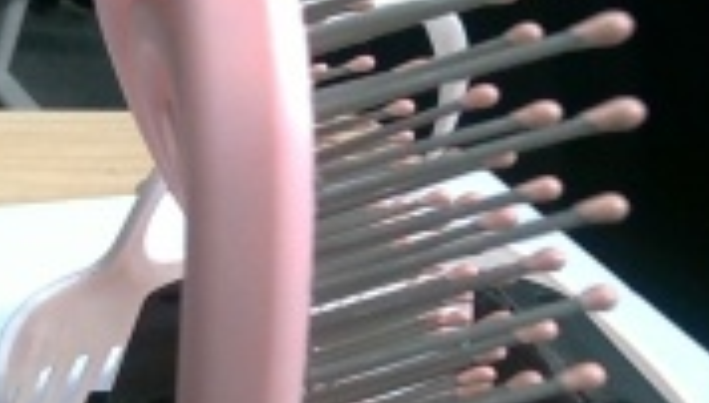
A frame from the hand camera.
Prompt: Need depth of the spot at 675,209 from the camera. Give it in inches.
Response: About 47.8 in

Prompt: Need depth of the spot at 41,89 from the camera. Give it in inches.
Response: About 72.1 in

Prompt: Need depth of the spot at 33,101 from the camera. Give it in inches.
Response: About 69.8 in

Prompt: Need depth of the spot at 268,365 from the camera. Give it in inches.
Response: About 2.4 in

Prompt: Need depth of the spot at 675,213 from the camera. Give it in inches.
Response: About 47.8 in

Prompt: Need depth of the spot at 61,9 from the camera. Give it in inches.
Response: About 87.8 in

